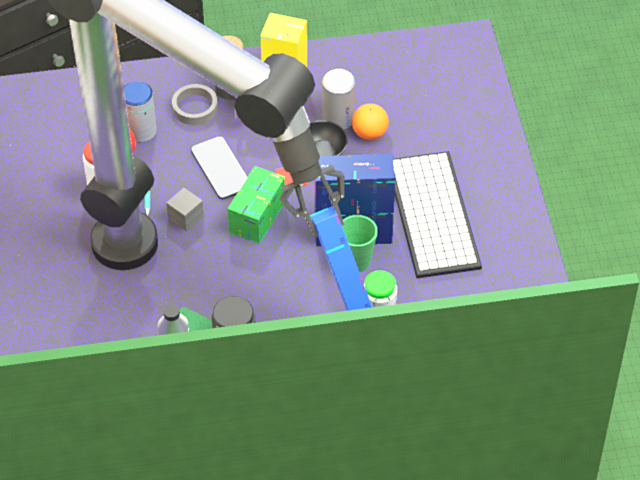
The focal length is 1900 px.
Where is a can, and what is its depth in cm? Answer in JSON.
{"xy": [339, 97], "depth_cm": 385.0}
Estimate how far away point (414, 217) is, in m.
3.77
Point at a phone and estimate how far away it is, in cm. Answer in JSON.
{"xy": [220, 167], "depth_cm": 386.3}
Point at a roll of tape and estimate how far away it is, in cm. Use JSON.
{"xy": [194, 117], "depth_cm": 392.6}
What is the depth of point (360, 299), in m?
3.42
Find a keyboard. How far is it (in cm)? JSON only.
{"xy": [434, 216], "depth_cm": 377.5}
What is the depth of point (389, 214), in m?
3.68
